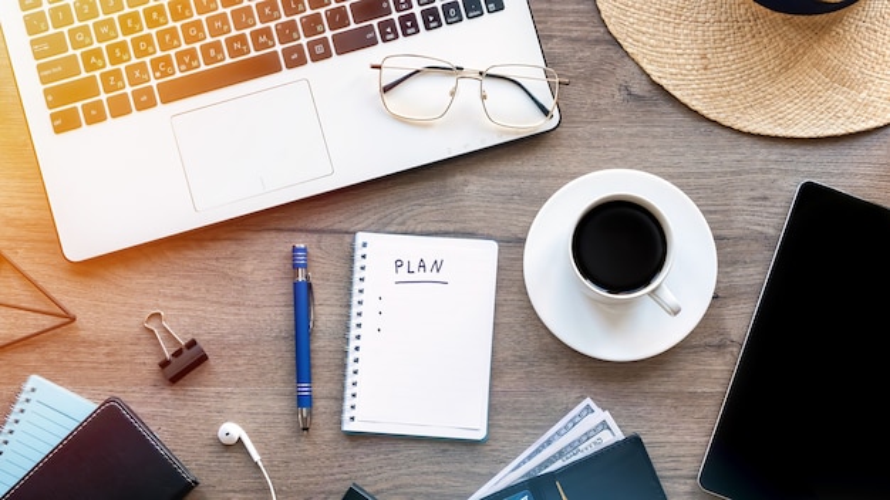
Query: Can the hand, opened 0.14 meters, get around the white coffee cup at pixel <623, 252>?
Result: Yes
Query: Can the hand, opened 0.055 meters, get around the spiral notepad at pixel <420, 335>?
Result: No
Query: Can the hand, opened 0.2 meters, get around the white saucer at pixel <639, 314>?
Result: Yes
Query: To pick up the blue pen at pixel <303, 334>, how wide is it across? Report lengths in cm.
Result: 1.2
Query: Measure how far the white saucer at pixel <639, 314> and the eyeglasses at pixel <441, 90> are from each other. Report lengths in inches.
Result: 8.7
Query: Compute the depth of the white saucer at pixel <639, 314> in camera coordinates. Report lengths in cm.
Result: 98.3
